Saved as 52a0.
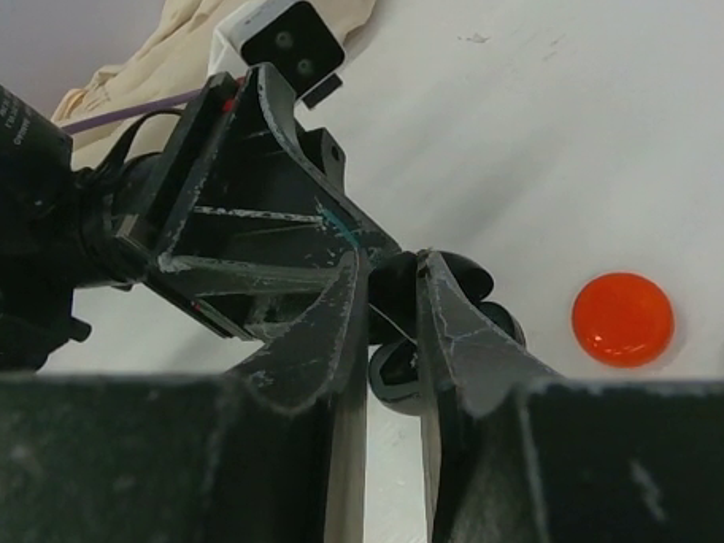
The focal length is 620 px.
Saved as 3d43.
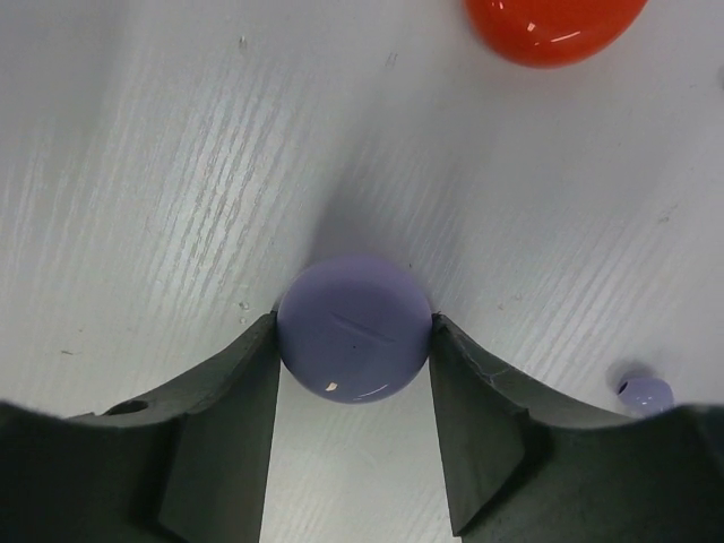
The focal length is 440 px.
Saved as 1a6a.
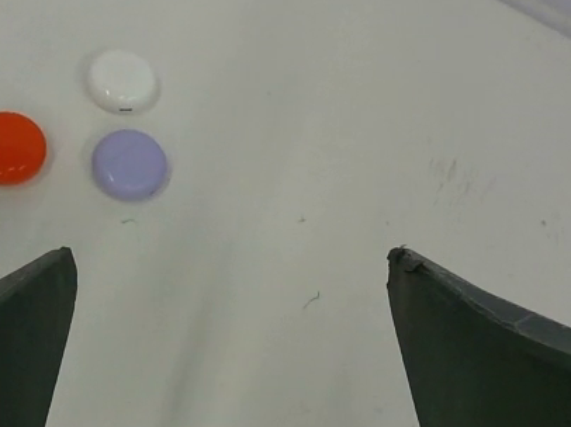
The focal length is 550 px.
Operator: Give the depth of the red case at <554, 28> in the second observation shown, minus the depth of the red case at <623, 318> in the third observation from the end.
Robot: -19.6 cm.
